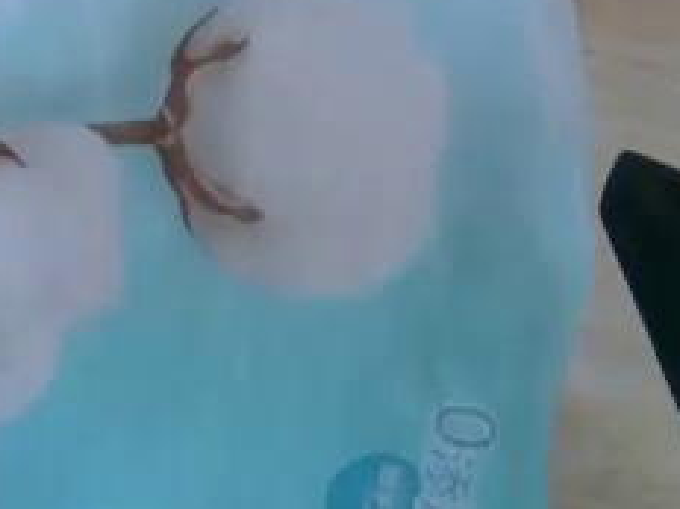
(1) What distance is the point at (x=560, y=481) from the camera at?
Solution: Close to 7.3 inches.
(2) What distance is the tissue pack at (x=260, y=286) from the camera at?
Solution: Close to 5.1 inches.
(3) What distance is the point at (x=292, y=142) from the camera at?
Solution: Close to 5.4 inches.
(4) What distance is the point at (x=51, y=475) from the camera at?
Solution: Close to 4.8 inches.
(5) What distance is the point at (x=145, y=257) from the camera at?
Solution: Close to 5.1 inches.
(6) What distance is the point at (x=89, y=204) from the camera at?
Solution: Close to 5.2 inches.
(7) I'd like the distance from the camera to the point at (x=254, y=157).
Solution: Close to 5.4 inches.
